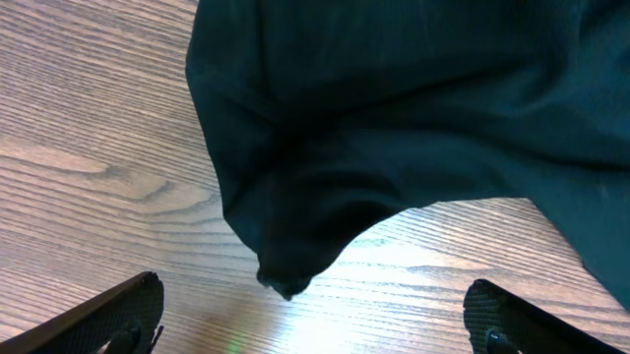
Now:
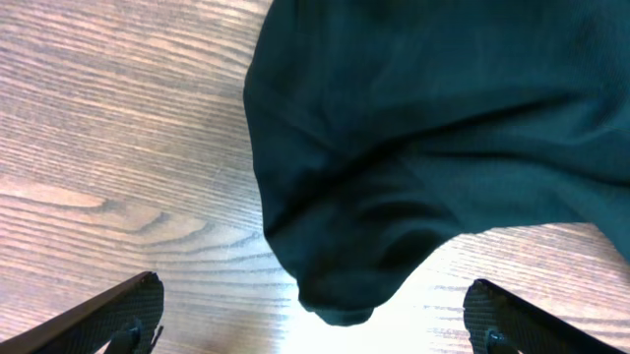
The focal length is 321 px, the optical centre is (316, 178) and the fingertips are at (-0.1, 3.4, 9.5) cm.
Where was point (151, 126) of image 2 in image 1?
[158, 89]
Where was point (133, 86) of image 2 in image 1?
[140, 44]
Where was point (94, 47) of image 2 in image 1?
[99, 1]
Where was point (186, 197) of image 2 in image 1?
[192, 166]
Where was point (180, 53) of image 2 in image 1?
[190, 11]
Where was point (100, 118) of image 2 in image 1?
[104, 78]
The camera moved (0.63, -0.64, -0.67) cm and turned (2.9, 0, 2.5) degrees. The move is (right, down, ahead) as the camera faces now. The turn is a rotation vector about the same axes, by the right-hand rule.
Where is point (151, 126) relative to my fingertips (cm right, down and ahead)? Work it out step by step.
Match in image 1: (158, 89)
Lens distortion: small
Corrected for the turn = (158, 89) rotated by (-2.9, 0, -2.5) degrees = (157, 113)
Shift in y = 113 − 126 = -13 px
Pixels from centre = 113 − 178 = -65 px
Depth = (focal length × move down − pixels from centre × move ahead) ÷ shift = (321 × (-0.64) − (-65) × (-0.67)) ÷ (-13) = (-205.44 − 43.55) ÷ (-13) = -248.99 ÷ (-13) = 19.2 cm
Right of the camera = (x − centre x) × depth ÷ focal length = (151 − 316) × 19.2 ÷ 321 = -9.9 cm
Down from the camera = (y − centre y) × depth ÷ focal length = (126 − 178) × 19.2 ÷ 321 = -3.1 cm
From the fingertips = (right, down, depth) − fingertips = (-9.9, -3.1, 19.2) − (-0.1, 3.4, 9.5) = (-9.8, -6.5, 9.7) cm
Between the fingers? no
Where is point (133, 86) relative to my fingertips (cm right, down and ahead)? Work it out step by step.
Match in image 1: (140, 44)
Lens distortion: small
Corrected for the turn = (140, 44) rotated by (-2.9, 0, -2.5) degrees = (138, 70)
Shift in y = 70 − 86 = -16 px
Pixels from centre = 70 − 178 = -108 px
Depth = (focal length × move down − pixels from centre × move ahead) ÷ shift = (321 × (-0.64) − (-108) × (-0.67)) ÷ (-16) = (-205.44 − 72.36) ÷ (-16) = -277.8 ÷ (-16) = 17.4 cm
Right of the camera = (x − centre x) × depth ÷ focal length = (133 − 316) × 17.4 ÷ 321 = -9.9 cm
Down from the camera = (y − centre y) × depth ÷ focal length = (86 − 178) × 17.4 ÷ 321 = -5.0 cm
From the fingertips = (right, down, depth) − fingertips = (-9.9, -5.0, 17.4) − (-0.1, 3.4, 9.5) = (-9.8, -8.4, 7.9) cm
Between the fingers? no
